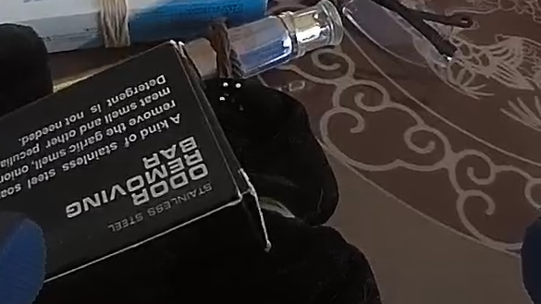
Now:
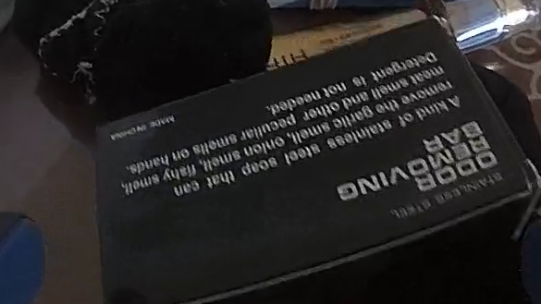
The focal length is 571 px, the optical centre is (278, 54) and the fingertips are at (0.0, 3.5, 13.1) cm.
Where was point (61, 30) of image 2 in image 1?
out of view
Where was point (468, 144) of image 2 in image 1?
[183, 158]
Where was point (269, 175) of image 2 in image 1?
[13, 199]
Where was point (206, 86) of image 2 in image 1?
out of view
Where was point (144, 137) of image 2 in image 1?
out of view
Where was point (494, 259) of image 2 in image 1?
[263, 268]
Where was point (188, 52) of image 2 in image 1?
out of view
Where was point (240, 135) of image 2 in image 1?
out of view
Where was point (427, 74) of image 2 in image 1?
[155, 96]
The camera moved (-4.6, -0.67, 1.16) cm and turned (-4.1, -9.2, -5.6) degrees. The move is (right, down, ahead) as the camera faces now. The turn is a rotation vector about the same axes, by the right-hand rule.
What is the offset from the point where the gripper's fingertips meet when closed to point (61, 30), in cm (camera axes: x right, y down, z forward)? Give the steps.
Match in image 1: out of view, so can't triangulate
Depth by eye ≈ 17.3 cm
Right of the camera ≈ -6.9 cm
Down from the camera ≈ -0.7 cm
Offset = (right, down, depth) - fingertips = (-6.9, -0.7, 17.3) - (0.0, 3.5, 13.1) = (-6.9, -4.2, 4.2) cm
If I closed now, would that point be between the fingertips? no
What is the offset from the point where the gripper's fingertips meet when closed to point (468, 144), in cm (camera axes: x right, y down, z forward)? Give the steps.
Match in image 1: (183, 158)
Lens distortion: small
Corrected for the turn = (183, 158) rotated by (4.1, 9.2, 5.6) degrees = (268, 110)
Disparity in x = 268 - 468 = -200 px
Pixels from centre = 268 - 278 = -10 px
Depth = (focal length · move right - pixels from centre · move ahead) / disparity = (571 · (-4.6) - (-10) · 1.16) / (-200) = (-2626.6 - (-11.6)) / (-200) = -2615 / (-200) = 13.1 cm
Right of the camera ≈ 4.6 cm
Down from the camera ≈ 2.2 cm
Offset = (right, down, depth) - fingertips = (4.6, 2.2, 13.1) - (0.0, 3.5, 13.1) = (4.6, -1.3, 0.0) cm
If I closed now, would that point be between the fingertips? maybe
